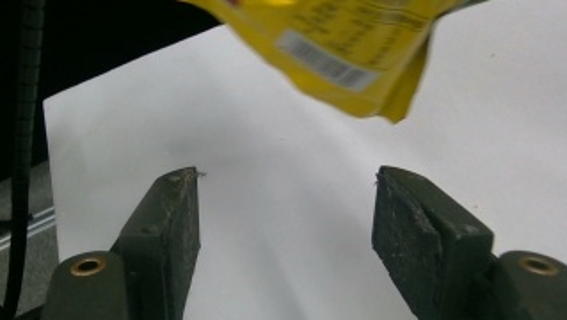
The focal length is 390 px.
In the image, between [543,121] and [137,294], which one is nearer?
[137,294]

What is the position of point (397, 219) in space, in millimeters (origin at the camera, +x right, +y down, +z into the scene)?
(27, 14, 93)

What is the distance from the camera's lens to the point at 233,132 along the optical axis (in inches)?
10.92

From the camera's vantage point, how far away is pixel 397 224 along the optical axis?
9.3 cm

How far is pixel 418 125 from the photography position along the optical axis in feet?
0.829

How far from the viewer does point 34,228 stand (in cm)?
113.3

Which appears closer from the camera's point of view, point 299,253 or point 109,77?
point 299,253

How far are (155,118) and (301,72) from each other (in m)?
0.195

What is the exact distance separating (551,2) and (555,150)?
166 mm

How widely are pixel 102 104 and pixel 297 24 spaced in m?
0.262

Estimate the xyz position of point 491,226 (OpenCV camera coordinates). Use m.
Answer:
(0.103, 0.033, 0.197)

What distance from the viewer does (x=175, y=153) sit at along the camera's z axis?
0.272m

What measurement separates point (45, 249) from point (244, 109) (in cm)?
107.2

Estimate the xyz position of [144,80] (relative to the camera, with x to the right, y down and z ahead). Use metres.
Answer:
(-0.124, -0.071, 0.341)

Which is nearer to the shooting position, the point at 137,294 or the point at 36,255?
the point at 137,294

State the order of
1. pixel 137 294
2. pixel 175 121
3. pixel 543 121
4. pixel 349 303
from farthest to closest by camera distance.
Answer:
pixel 175 121 > pixel 543 121 > pixel 349 303 > pixel 137 294

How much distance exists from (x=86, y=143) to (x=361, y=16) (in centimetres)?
25.7

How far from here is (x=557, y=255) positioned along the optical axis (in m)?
0.183

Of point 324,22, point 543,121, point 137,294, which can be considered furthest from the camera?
point 543,121

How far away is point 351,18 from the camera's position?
117 millimetres

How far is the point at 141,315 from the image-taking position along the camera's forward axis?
7.2cm

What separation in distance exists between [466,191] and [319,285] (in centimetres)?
9.5

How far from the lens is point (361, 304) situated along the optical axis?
18.0cm
